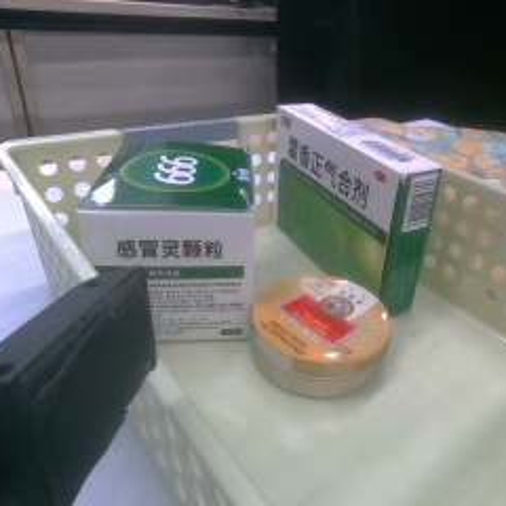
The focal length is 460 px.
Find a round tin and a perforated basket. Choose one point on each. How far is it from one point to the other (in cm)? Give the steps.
Round tin: pixel (321, 317), depth ≈ 23.0 cm
Perforated basket: pixel (488, 397), depth ≈ 22.7 cm
Gap in the image plane ≈ 9.2 cm
Depth gap = 23.0 − 22.7 = 0.3 cm
Straight-line distance = √(gap in the image plane² + depth gap²) = √(9.2² + 0.3²) = 9.2 cm
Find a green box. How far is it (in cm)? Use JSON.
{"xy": [355, 184], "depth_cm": 25.8}
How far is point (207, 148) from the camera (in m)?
0.267
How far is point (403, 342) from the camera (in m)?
0.256
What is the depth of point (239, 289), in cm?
22.9
